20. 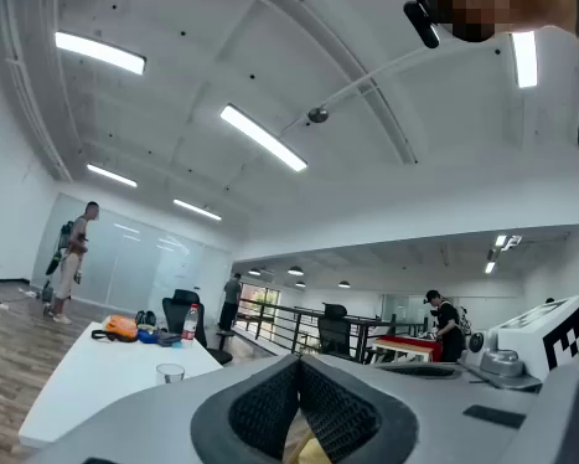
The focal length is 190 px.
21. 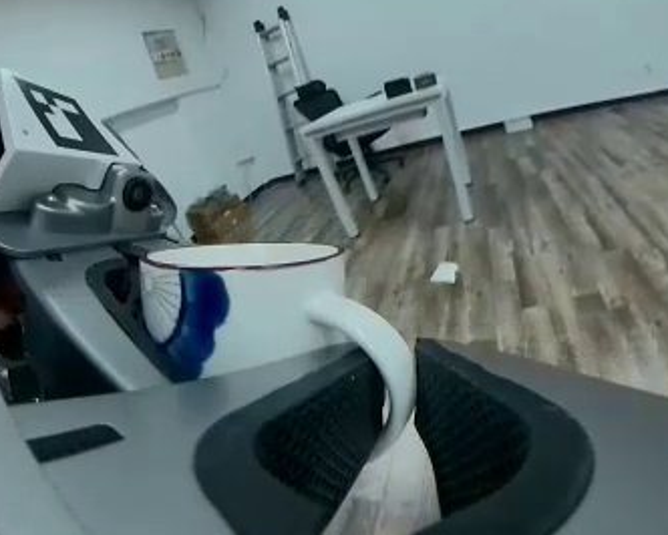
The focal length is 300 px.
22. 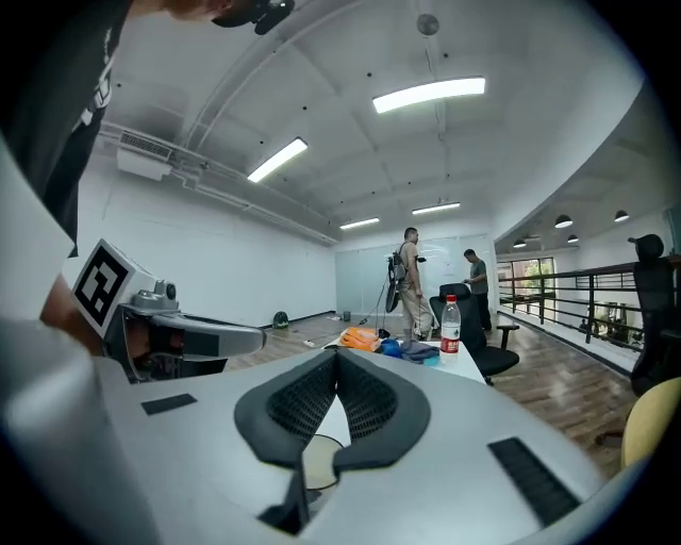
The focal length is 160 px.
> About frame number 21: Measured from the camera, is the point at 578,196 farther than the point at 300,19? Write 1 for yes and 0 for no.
0
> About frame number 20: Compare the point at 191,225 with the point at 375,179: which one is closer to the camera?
That's the point at 375,179.
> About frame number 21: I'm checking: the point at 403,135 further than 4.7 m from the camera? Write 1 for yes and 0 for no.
0
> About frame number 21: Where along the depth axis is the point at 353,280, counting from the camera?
Its depth is about 1.61 m.
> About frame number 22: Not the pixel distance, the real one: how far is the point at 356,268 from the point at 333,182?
roughly 3.10 m
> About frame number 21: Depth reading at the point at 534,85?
It's roughly 2.14 m from the lens.
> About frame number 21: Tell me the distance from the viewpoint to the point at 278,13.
Approximately 2.56 m.
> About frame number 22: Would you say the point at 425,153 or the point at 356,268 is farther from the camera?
The farther one is the point at 356,268.
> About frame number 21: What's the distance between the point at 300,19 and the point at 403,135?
About 1.72 m apart.
